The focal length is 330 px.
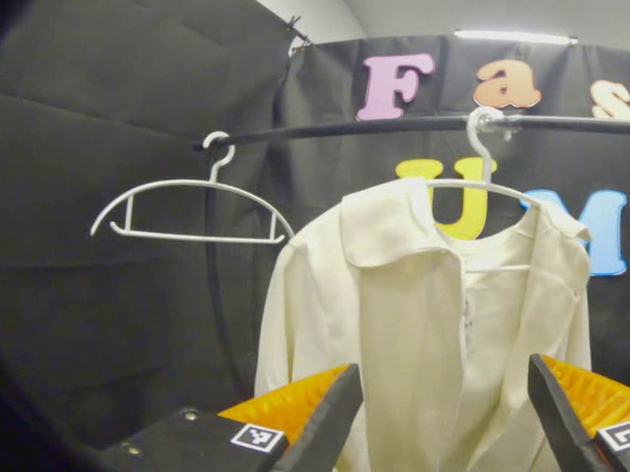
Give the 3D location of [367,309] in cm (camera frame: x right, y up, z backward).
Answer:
(4.5, -7.7, -29.4)

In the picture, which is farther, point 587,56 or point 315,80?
point 315,80

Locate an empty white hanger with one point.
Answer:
[187, 199]

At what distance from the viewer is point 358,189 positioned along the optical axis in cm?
109.2

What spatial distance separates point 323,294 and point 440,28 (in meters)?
3.116

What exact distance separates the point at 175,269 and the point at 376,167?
2.565 ft

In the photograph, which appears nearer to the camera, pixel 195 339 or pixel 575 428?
pixel 575 428

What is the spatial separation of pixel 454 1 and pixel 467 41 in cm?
167.1

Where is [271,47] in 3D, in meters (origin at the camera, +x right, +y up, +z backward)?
(-0.272, 0.898, -1.209)

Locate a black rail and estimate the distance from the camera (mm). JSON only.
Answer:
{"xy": [606, 128], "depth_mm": 239}

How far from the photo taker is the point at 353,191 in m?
1.100

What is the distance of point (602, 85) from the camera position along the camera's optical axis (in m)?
0.576

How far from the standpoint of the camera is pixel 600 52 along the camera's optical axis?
572 millimetres

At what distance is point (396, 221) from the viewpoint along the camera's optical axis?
0.864 feet

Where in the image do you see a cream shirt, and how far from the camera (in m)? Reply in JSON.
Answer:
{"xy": [422, 331], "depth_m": 0.289}

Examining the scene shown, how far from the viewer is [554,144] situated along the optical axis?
0.667 m

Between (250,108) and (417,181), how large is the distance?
110.5cm

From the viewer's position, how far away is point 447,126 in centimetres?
34.5

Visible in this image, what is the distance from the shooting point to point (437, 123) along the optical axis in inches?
13.74

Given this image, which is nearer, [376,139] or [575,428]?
[575,428]
